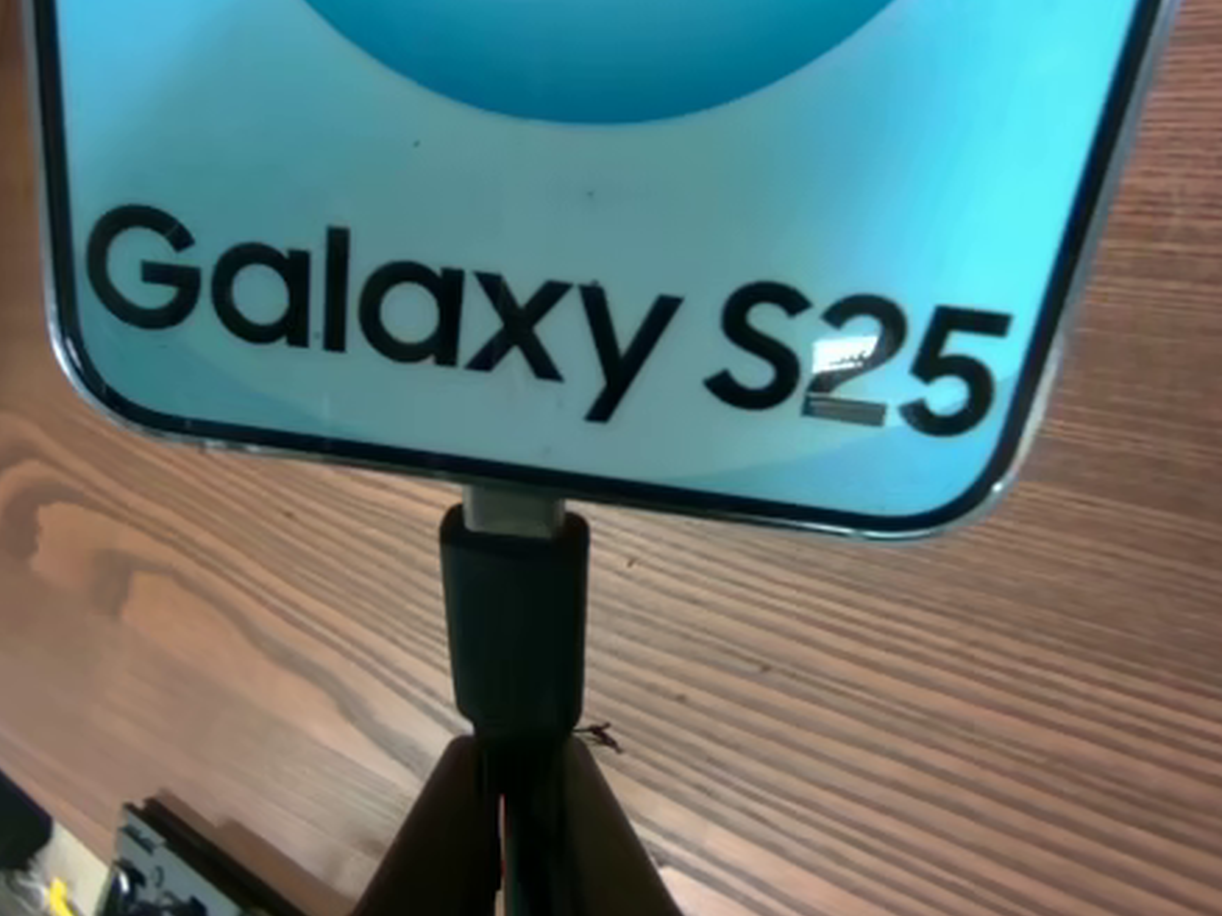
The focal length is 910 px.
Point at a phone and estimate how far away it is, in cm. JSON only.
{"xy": [594, 224], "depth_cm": 6.1}
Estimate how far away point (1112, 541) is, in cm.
26.0
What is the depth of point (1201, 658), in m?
0.245
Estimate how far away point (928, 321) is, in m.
0.060
